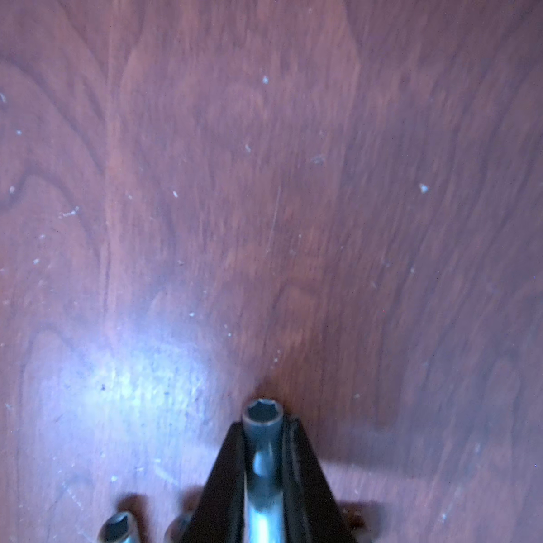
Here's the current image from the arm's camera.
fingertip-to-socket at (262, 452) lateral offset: left by 3mm
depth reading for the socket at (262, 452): 85mm
